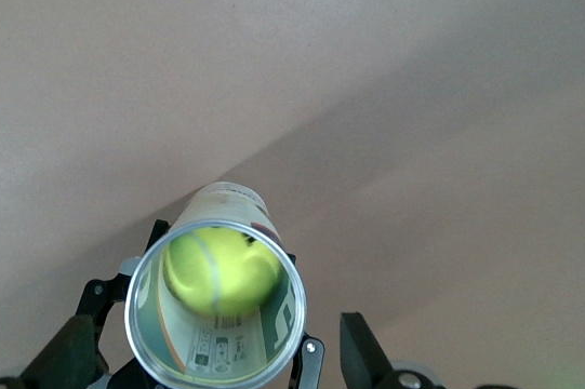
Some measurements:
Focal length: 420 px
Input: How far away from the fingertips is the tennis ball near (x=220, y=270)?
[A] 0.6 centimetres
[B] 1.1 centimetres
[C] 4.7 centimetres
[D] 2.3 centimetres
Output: [C] 4.7 centimetres
